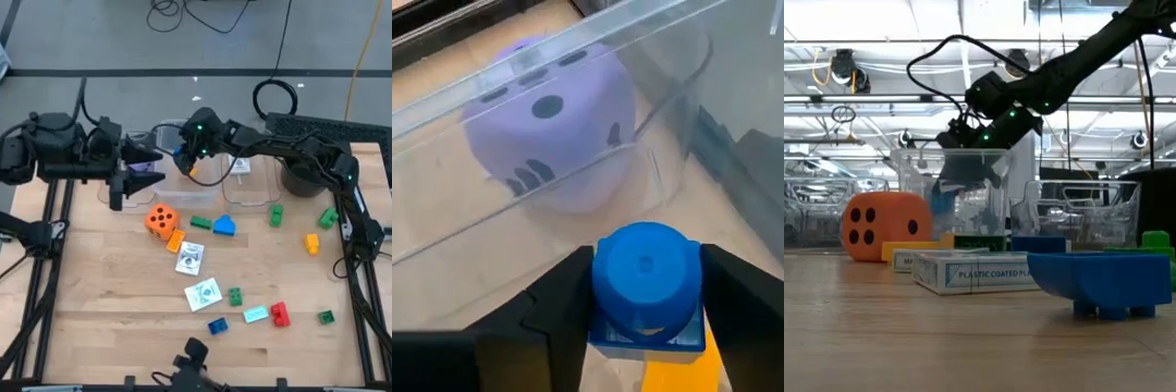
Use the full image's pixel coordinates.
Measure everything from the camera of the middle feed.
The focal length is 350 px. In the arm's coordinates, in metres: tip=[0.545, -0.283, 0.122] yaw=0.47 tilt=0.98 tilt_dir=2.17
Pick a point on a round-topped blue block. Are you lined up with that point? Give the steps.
Round-topped blue block: at (645, 273)
Spot straight below the gripper: (645, 257)
Gap right in the picture ≈ 0.002 m
Gap up in the picture ≈ -0.016 m
Picture right, in the arm's axes = (cos(yaw), sin(yaw)) = (cos(0.47), sin(0.47)) = (0.892, 0.453)
Picture up, in the arm's axes = (-sin(yaw), cos(yaw)) = (-0.453, 0.892)
Move = gap right × picture right + gap up × picture up = 0.002 × (0.892, 0.453) + (-0.016) × (-0.453, 0.892) = (0.009, -0.013) m
New position = tip + move = (0.545, -0.283) + (0.009, -0.013) = (0.554, -0.296) m
Length of the move = √(0.009² + (-0.013)²) = 0.016 m
Lined up (within 0.02 m)? 0.016 < 0.02, so yes
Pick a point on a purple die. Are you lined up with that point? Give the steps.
Purple die: at (553, 125)
Spot straight below the gripper: (645, 257)
Gap right in the picture ≈ -0.040 m
Gap up in the picture ≈ 0.075 m
Picture right, in the arm's axes = (cos(yaw), sin(yaw)) = (cos(0.47), sin(0.47)) = (0.892, 0.453)
Picture up, in the arm's axes = (-sin(yaw), cos(yaw)) = (-0.453, 0.892)
Move = gap right × picture right + gap up × picture up = -0.040 × (0.892, 0.453) + 0.075 × (-0.453, 0.892) = (-0.070, 0.049) m
New position = tip + move = (0.545, -0.283) + (-0.070, 0.049) = (0.475, -0.234) m
Length of the move = √((-0.070)² + 0.049²) = 0.085 m
Lined up (within 0.02 m)? 0.085 ≥ 0.02, so no
